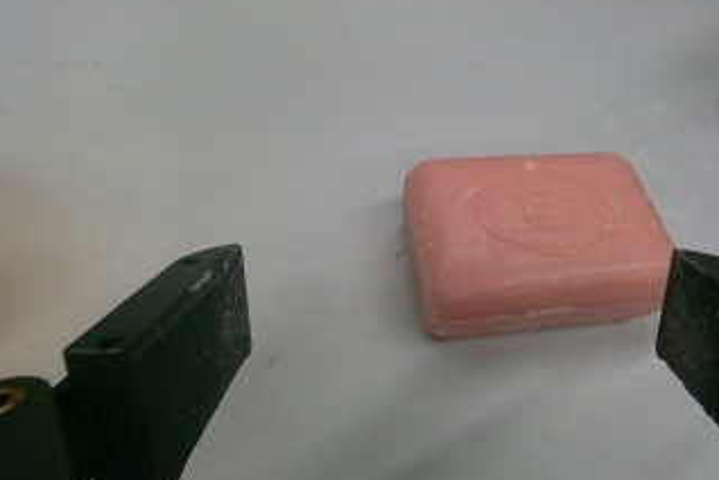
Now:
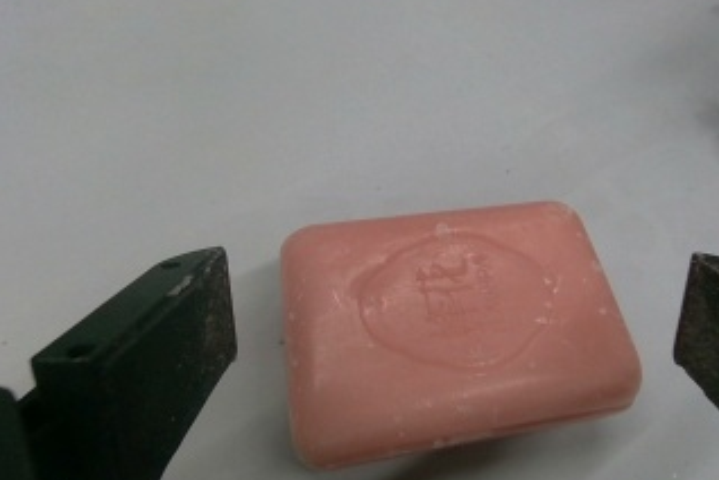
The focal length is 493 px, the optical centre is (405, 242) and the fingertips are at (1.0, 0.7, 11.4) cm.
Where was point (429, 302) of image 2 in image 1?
[525, 210]
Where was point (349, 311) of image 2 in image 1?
[467, 213]
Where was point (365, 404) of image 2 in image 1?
[483, 273]
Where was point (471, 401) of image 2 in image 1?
[560, 276]
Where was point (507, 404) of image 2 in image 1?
[586, 280]
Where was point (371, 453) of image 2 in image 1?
[484, 315]
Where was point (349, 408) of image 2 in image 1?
[472, 275]
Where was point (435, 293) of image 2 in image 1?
[529, 205]
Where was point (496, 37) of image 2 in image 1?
[550, 45]
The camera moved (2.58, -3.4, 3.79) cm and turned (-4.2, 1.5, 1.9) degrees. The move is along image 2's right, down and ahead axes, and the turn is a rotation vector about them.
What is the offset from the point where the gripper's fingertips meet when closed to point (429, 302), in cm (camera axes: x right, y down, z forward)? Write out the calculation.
In image 1: (525, 210)
Lens distortion: small
Without the rotation = (525, 210) rotated by (4.2, -1.5, -1.9) degrees = (511, 170)
Disparity in y = 170 - 302 = -132 px
Pixels from centre = 170 - 242 = -72 px
Depth = (focal length × move down - pixels from centre × move ahead) / disparity = (493 × (-3.4) - (-72) × 3.79) / (-132) = (-1676.2 - (-272.88)) / (-132) = -1403.32 / (-132) = 10.6 cm
Right of the camera = (x - centre x) × depth / focal length = (429 - 405) × 10.6 / 493 = 0.5 cm
Down from the camera = (y - centre y) × depth / focal length = (302 - 242) × 10.6 / 493 = 1.3 cm
From the fingertips = (right, down, depth) - fingertips = (0.5, 1.3, 10.6) - (1.0, 0.7, 11.4) = (-0.5, 0.6, -0.8) cm
Is that point where the fingertips would close? yes
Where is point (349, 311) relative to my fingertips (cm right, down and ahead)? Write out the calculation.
In image 1: (467, 213)
Lens distortion: small
Without the rotation = (467, 213) rotated by (4.2, -1.5, -1.9) degrees = (453, 175)
Disparity in y = 175 - 311 = -136 px
Pixels from centre = 175 - 242 = -67 px
Depth = (focal length × move down - pixels from centre × move ahead) / disparity = (493 × (-3.4) - (-67) × 3.79) / (-136) = (-1676.2 - (-253.93)) / (-136) = -1422.27 / (-136) = 10.5 cm
Right of the camera = (x - centre x) × depth / focal length = (349 - 405) × 10.5 / 493 = -1.2 cm
Down from the camera = (y - centre y) × depth / focal length = (311 - 242) × 10.5 / 493 = 1.5 cm
From the fingertips = (right, down, depth) - fingertips = (-1.2, 1.5, 10.5) - (1.0, 0.7, 11.4) = (-2.2, 0.8, -0.9) cm
Is that point where the fingertips would close? maybe
